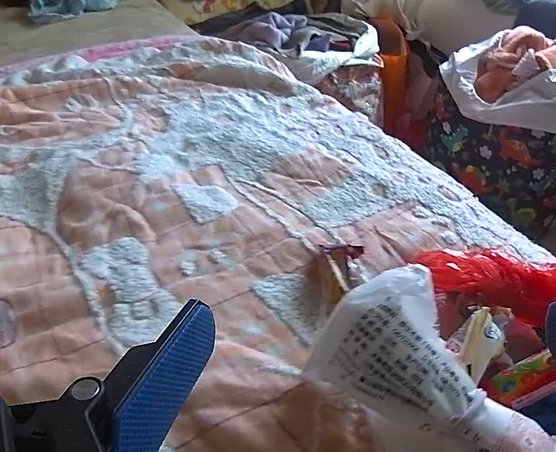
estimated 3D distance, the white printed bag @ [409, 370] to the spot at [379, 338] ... 2 centimetres
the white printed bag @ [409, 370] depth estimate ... 16 centimetres
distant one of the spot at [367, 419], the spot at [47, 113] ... the spot at [47, 113]
